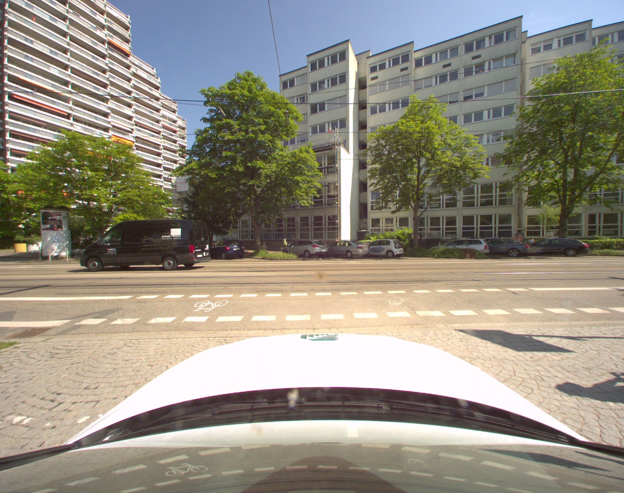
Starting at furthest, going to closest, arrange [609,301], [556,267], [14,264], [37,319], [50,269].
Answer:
[14,264] > [50,269] > [556,267] > [609,301] > [37,319]

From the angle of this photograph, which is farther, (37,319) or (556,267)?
(556,267)

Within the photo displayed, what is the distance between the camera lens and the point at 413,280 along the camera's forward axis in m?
8.49

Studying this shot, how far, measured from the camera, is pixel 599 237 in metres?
26.3

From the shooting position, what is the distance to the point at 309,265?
1367cm

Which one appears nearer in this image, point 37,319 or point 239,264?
point 37,319

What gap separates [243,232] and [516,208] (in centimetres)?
3389

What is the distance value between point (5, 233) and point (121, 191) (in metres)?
24.5

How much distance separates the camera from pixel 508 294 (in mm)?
6375

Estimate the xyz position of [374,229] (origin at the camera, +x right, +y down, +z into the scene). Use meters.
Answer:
(8.72, -2.25, 34.80)

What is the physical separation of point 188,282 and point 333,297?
5.52m

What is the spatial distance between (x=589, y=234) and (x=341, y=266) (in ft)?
108

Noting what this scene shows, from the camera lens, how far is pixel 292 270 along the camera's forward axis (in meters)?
11.3

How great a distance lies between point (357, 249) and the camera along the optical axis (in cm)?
1774

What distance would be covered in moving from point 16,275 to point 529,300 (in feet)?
65.2

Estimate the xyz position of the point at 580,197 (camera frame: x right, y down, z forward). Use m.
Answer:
(21.47, -3.86, 19.01)

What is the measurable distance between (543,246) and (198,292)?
24.9 meters

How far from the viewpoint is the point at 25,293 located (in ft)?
23.4

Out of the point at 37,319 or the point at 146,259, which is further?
the point at 146,259

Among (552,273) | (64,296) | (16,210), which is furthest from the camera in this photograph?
(16,210)

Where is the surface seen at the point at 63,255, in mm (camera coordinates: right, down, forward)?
(-20364, 809, 18785)

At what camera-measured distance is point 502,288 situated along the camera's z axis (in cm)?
701

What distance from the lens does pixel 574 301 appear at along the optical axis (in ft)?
18.6
